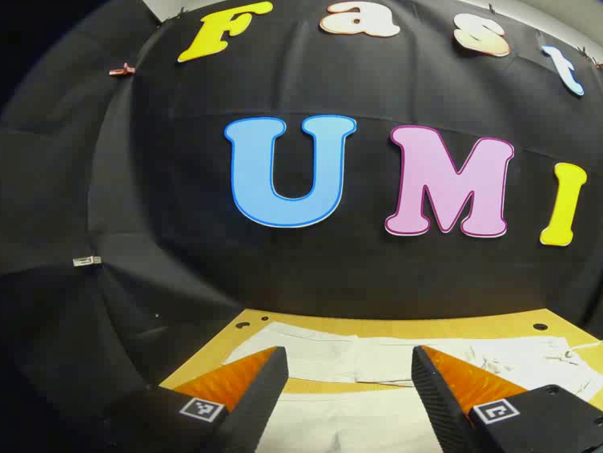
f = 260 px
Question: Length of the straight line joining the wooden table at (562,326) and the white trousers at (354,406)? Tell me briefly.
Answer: Straight-line distance, the wooden table at (562,326) to the white trousers at (354,406): 64.6 centimetres.

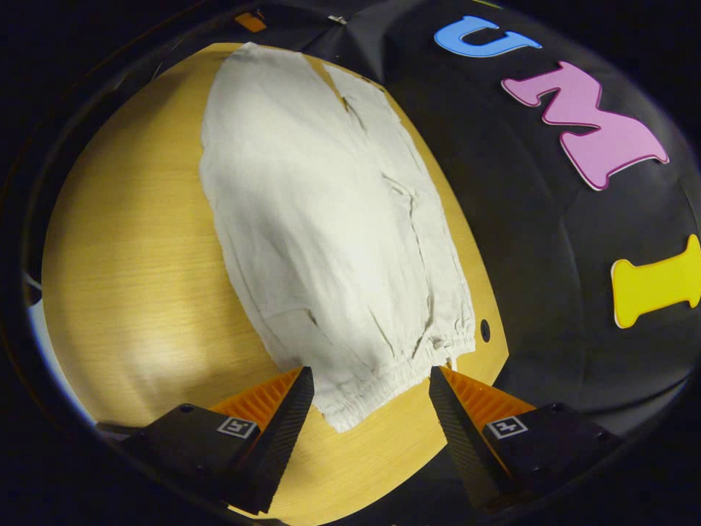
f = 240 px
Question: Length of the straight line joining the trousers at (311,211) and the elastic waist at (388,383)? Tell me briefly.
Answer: Straight-line distance, the trousers at (311,211) to the elastic waist at (388,383): 19.8 centimetres.

